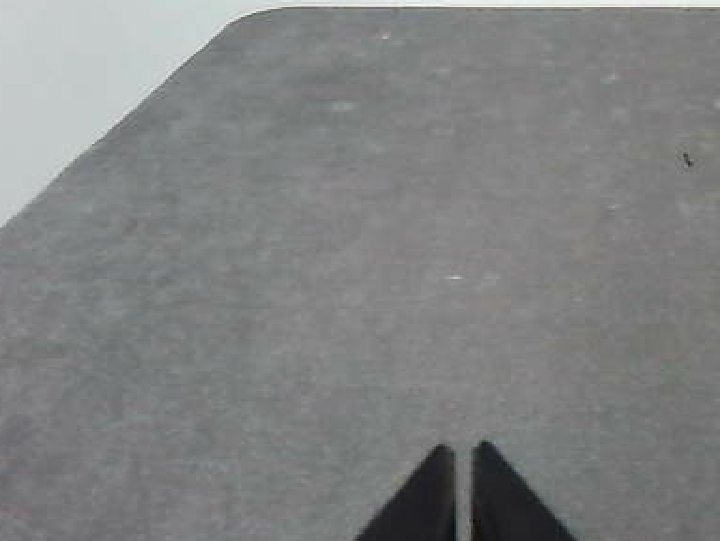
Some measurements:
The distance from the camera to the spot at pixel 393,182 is 44.6cm.
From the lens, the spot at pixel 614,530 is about 24.8cm away.
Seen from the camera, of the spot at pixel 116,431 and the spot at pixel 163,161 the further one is the spot at pixel 163,161.
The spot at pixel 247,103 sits 54.9cm from the camera.
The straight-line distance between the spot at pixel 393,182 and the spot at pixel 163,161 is 13.2cm.
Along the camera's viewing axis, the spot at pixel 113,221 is 43.4cm out.
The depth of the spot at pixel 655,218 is 39.2cm.
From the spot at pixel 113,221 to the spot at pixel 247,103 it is 15.0cm.
